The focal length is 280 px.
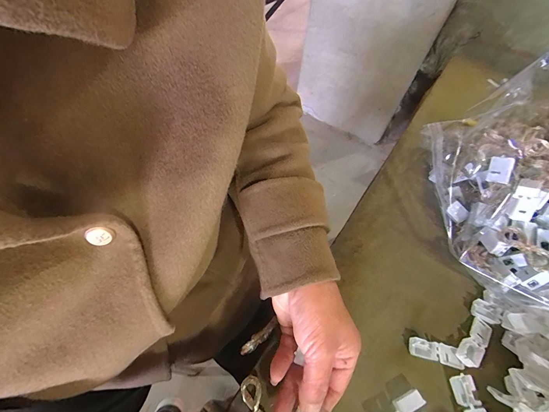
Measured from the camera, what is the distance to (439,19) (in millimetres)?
808

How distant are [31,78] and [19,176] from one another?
0.168 ft

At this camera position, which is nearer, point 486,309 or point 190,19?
point 190,19

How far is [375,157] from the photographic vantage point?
1269 millimetres

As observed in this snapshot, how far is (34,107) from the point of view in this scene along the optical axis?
130 mm

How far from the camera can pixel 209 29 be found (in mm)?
160

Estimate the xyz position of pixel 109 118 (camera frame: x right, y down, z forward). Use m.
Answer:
(-0.093, -0.049, 0.160)

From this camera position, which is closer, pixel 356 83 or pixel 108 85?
pixel 108 85

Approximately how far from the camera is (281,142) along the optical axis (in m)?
0.285

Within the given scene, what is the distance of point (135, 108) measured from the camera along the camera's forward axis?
0.545 feet

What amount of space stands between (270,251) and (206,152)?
0.119 metres

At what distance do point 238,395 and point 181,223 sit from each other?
19.0 cm

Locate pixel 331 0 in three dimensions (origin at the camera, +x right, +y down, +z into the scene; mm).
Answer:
(188, -672, 930)

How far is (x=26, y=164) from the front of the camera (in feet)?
0.467

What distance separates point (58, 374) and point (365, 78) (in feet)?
3.764

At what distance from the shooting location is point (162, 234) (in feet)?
0.628

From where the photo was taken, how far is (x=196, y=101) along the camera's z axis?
17.1 centimetres

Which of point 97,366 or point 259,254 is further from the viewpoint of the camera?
point 259,254

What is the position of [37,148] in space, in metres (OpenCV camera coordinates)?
(-0.118, -0.029, 0.141)

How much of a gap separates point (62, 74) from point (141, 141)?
5.1cm

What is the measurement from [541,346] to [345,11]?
99.5 cm

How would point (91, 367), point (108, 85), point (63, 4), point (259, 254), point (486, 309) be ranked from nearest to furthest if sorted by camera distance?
point (63, 4)
point (108, 85)
point (91, 367)
point (259, 254)
point (486, 309)

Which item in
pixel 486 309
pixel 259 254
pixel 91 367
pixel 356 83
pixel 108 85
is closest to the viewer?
pixel 108 85
